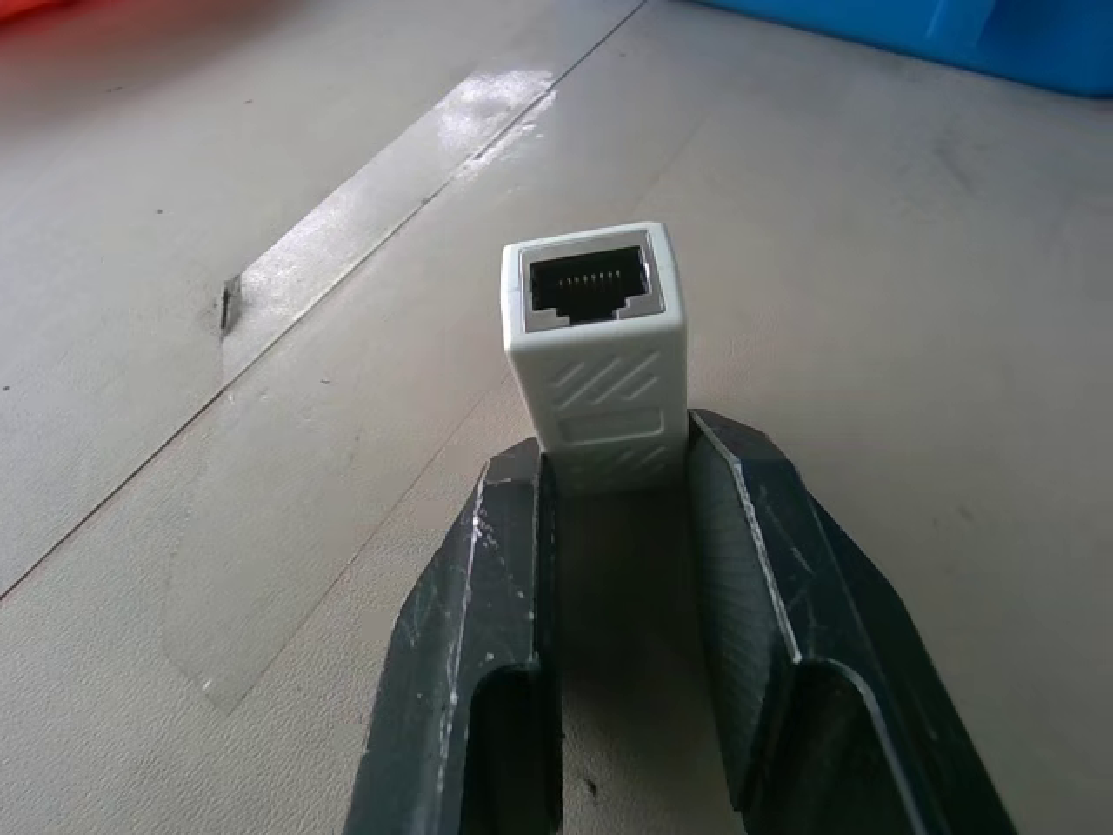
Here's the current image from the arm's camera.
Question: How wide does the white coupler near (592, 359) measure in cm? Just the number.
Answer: 2.0

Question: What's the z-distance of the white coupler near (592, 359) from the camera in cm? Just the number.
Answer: 8.0

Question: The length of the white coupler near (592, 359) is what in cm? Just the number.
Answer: 3.5

